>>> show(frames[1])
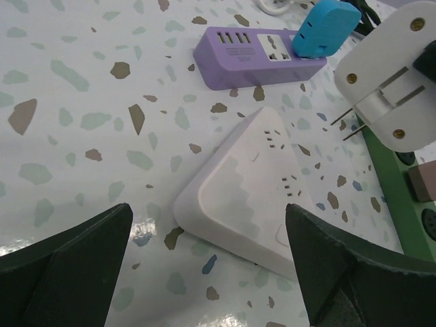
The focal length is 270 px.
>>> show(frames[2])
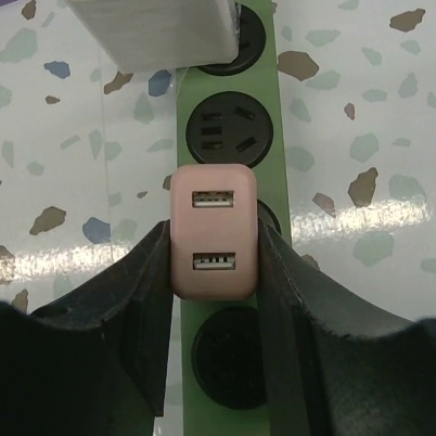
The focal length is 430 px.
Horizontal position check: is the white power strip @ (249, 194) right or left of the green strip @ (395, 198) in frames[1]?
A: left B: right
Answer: A
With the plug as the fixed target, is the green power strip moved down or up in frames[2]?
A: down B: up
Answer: B
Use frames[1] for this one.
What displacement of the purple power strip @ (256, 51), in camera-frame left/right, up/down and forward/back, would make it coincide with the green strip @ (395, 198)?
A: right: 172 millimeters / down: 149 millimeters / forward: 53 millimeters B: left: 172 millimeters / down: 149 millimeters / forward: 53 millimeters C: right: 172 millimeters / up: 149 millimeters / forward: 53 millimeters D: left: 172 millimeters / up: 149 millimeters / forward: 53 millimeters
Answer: A
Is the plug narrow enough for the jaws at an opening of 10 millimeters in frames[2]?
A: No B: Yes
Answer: A
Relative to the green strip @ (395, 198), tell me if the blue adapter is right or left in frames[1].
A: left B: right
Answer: A
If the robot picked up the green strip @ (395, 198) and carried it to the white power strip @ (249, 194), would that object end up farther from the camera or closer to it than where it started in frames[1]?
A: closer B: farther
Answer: A
